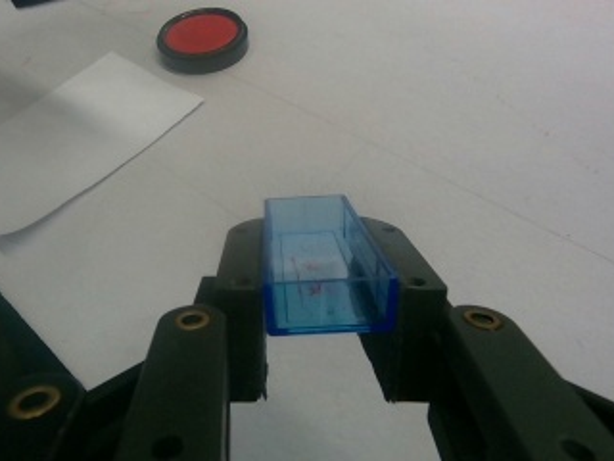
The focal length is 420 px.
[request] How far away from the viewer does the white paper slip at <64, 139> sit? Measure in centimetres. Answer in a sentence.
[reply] The distance from the camera to the white paper slip at <64, 139> is 26 cm.
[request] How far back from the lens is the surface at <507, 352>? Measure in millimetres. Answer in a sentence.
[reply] The range from the camera to the surface at <507, 352> is 66 mm.
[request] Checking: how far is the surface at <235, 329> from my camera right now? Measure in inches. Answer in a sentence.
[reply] The distance between the lens and the surface at <235, 329> is 3 in.
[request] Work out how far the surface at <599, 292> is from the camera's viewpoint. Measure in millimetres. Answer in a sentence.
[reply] Relative to the camera, the surface at <599, 292> sits at a depth of 203 mm.
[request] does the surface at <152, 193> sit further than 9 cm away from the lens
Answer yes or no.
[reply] yes
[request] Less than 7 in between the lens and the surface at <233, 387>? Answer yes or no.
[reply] yes
